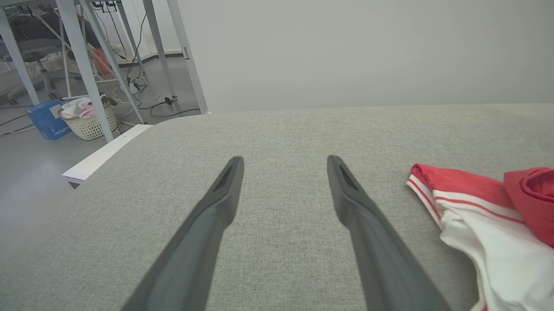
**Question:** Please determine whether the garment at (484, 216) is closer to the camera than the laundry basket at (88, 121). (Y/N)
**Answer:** Y

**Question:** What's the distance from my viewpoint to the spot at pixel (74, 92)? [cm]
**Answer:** Depth: 190.8cm.

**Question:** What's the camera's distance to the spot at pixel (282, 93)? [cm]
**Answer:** Depth: 67.0cm.

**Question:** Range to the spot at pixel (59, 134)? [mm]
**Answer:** Its depth is about 1264mm.

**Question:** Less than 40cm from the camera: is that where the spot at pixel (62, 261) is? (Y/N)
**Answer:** Y

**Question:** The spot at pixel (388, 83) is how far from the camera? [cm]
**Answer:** Estimated at 60.2cm.

